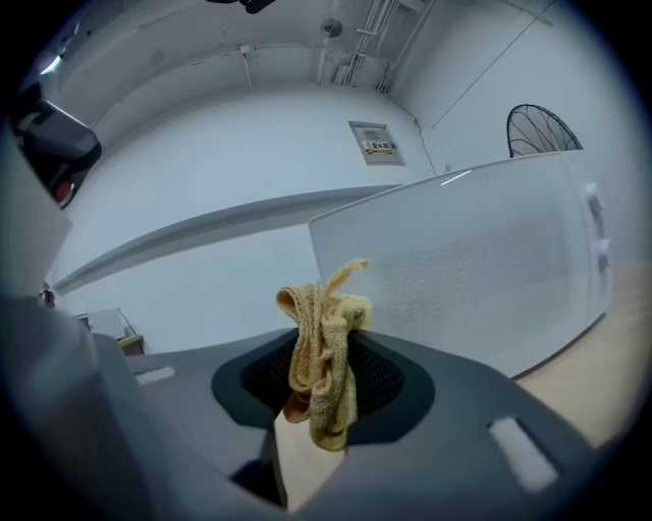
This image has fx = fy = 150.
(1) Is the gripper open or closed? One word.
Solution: Closed
(2) Please report how much more distance separates the camera from the small framed notice @ x=373, y=142 than from the point at x=261, y=207. Give it in millimetres.
Solution: 219 mm.
(3) How far is the point at x=318, y=124 to the small framed notice @ x=373, y=142 in millimetres?
Solution: 533 mm.
(4) please estimate depth for the point at x=337, y=131
Give it in millimetres.
Solution: 1135 mm.
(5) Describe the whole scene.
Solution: A wide fisheye view shows a room with white walls and pipes near the ceiling. A bunched yellow cloth is in front of a grey gripper body, with a large white panel behind it to the right. A small framed sign and a round black wire object are higher up.
(6) How far does the point at x=318, y=124 lie from the point of view of this shot in millimetres?
Solution: 1111 mm.
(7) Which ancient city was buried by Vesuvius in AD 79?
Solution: Pompeii
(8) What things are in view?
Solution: A yellow cloth, a grey gripper, a large white panel, a small framed sign, a round black wire object and ceiling pipes are in view.
